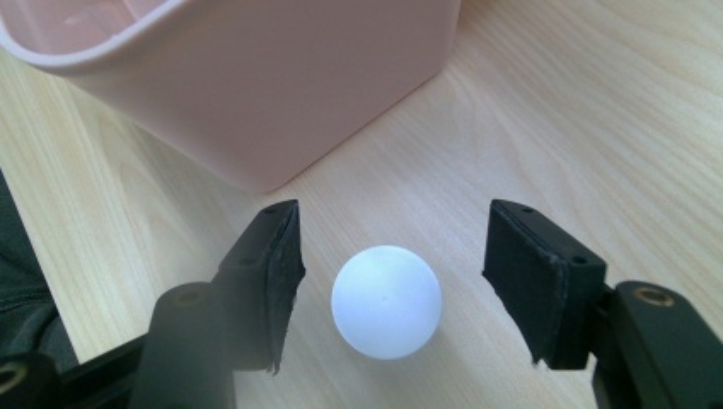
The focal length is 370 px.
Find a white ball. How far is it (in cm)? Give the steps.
Location: (384, 293)
Endpoints: (386, 246), (386, 358)
Size in pixels = 358 - 246 = 112 px
Physical size ≈ 3.9 cm
Depth = focal length * physical size / size in pixels = 370 * 3.9 / 112 = 12.9 cm
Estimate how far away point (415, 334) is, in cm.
12.8
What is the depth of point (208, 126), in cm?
13.3
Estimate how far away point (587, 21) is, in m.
0.21
